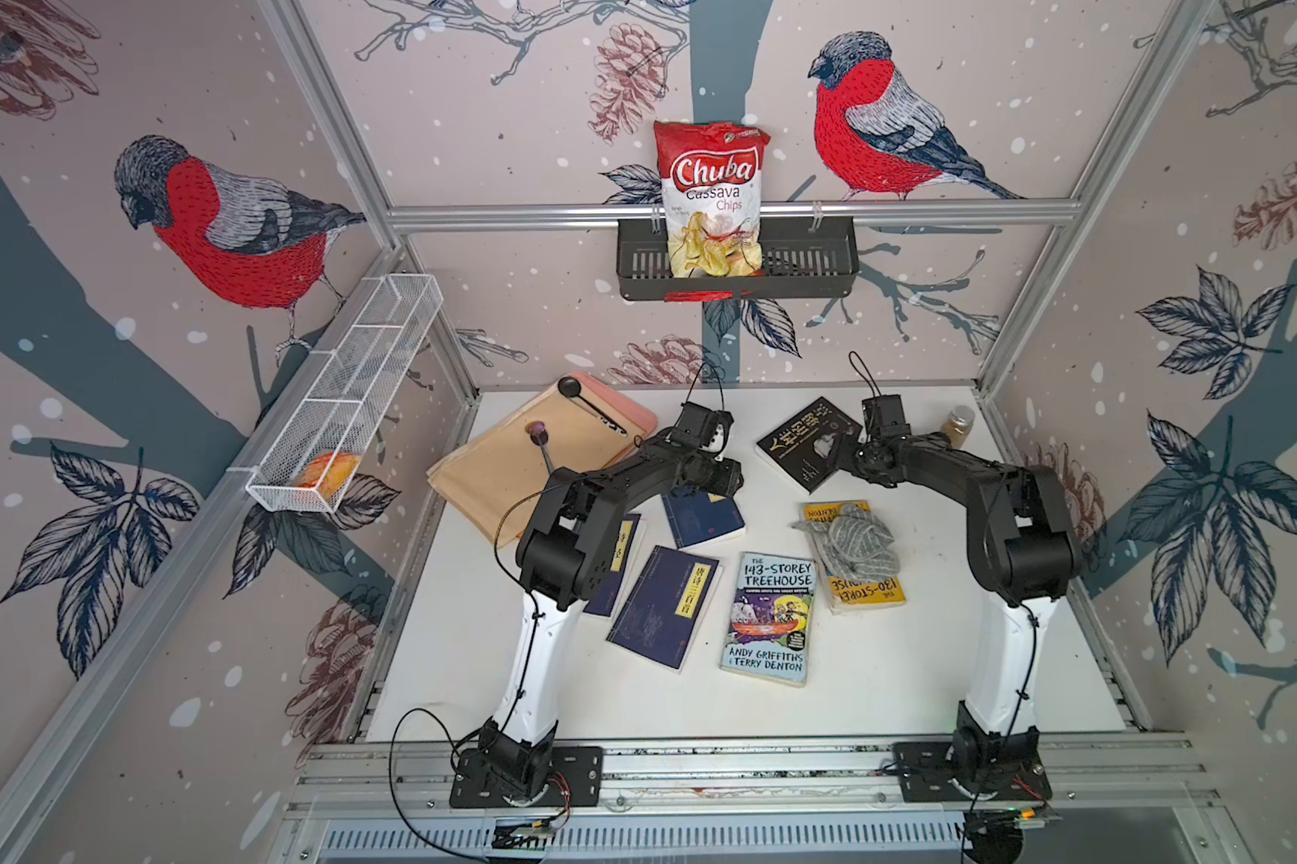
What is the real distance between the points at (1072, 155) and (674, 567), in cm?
96.5
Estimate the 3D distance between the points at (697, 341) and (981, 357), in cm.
64.9
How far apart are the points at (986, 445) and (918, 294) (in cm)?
34.7
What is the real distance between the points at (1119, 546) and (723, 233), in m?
0.826
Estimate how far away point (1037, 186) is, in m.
0.948
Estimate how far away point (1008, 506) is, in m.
0.573
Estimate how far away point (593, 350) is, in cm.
122.4
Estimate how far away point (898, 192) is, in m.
0.962
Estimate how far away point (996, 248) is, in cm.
104.7
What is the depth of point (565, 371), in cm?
124.5
